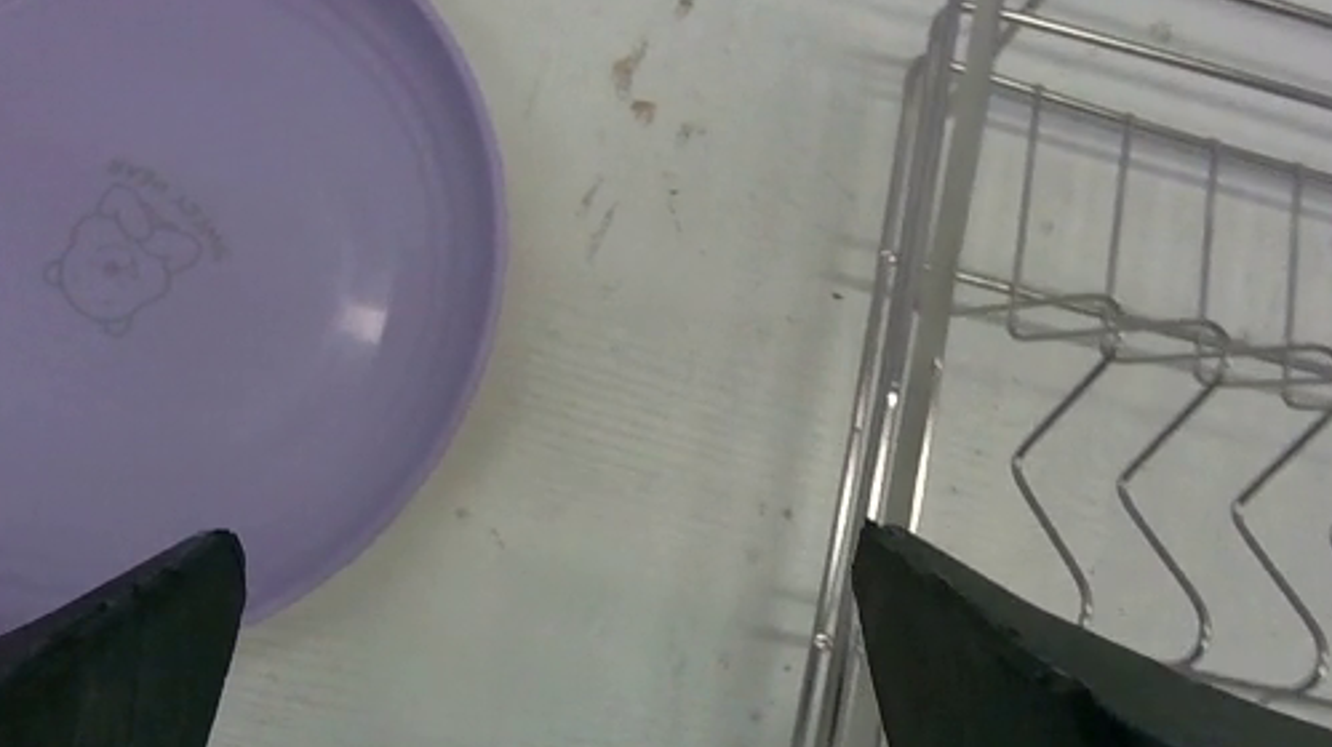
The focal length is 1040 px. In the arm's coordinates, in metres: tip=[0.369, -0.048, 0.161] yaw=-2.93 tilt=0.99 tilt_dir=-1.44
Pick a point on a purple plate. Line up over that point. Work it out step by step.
Purple plate: pixel (126, 182)
Going straight down, the gripper lands at: (522, 527)
Gap right in the picture ≈ -0.106 m
Gap up in the picture ≈ 0.089 m
Picture right, in the arm's axes = (cos(yaw), sin(yaw)) = (cos(-2.93), sin(-2.93)) = (-0.978, -0.210)
Picture up, in the arm's axes = (-sin(yaw), cos(yaw)) = (0.210, -0.978)
Move = gap right · picture right + gap up · picture up = -0.106 · (-0.978, -0.210) + 0.089 · (0.210, -0.978) = (0.122, -0.065) m
New position = tip + move = (0.369, -0.048) + (0.122, -0.065) = (0.491, -0.113) m
Distance to move = √(0.122² + (-0.065)²) = 0.138 m
Lined up already (within 0.02 m)? 0.138 ≥ 0.02, so no
